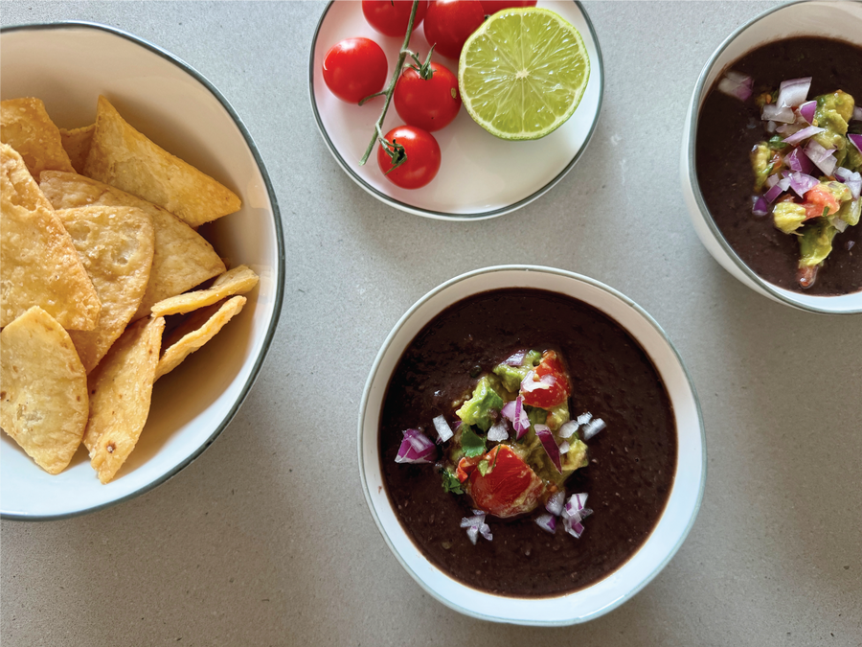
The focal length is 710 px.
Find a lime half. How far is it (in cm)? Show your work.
Location: (523, 73)
Edge pixels: (480, 125), (565, 21)
Size in pixels = √((565 - 480)² + (125 - 21)²) = 134 px
Physical size ≈ 5.2 cm
Distance = focal length · physical size / size in pixels = 710 · 5.2 / 134 = 27.6 cm
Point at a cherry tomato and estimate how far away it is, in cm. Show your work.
Location: (506, 484)
Edge pixels: (473, 470), (536, 501)
Size in pixels = √((536 - 473)² + (501 - 470)²) = 70 px
Physical size ≈ 2.5 cm
Distance = focal length · physical size / size in pixels = 710 · 2.5 / 70 = 25.4 cm
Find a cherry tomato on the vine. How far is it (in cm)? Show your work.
Location: (427, 97)
Edge pixels: (394, 94), (460, 101)
Size in pixels = √((460 - 394)² + (101 - 94)²) = 66 px
Physical size ≈ 2.6 cm
Distance = focal length · physical size / size in pixels = 710 · 2.6 / 66 = 28.0 cm
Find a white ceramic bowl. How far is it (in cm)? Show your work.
Location: (675, 501)
Edge pixels: (465, 274), (606, 611)
Size in pixels = √((606 - 465)² + (611 - 274)²) = 365 px
Physical size ≈ 13.1 cm
Distance = focal length · physical size / size in pixels = 710 · 13.1 / 365 = 25.5 cm
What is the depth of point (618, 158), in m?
0.293
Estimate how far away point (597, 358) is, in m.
0.261
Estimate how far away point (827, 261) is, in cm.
28.0
